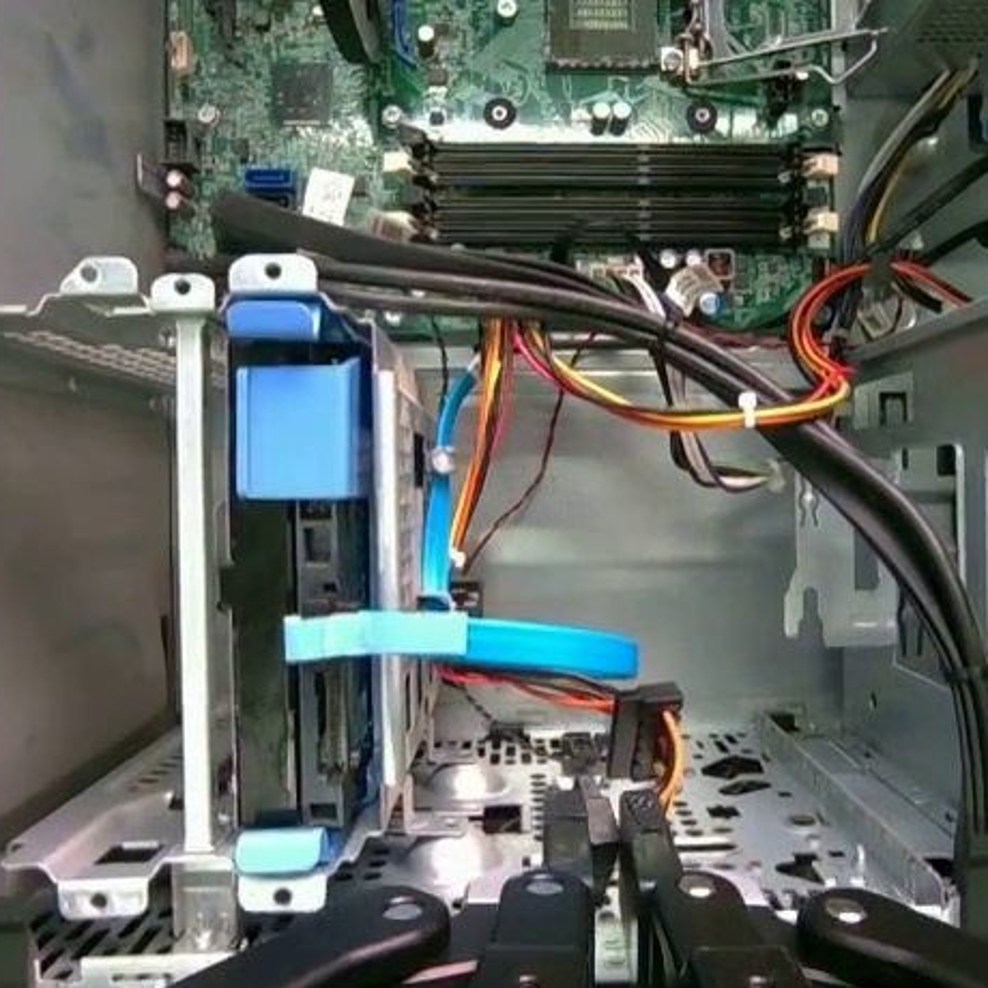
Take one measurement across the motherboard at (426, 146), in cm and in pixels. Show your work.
True size ~ 24.0 cm
Endpoints: (166, 146), (830, 146)
Size in the image = 830 - 166 = 664 px
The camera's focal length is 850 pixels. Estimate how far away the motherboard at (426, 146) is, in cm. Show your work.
Distance = focal length * true size / size in the image = 850 * 24.0 / 664 = 30.7 cm
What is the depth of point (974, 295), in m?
0.329
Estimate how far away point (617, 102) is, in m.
0.310
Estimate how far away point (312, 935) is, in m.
0.098
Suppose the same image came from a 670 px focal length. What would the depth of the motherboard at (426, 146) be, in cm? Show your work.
Distance = focal length * true size / size in the image = 670 * 24.0 / 664 = 24.2 cm
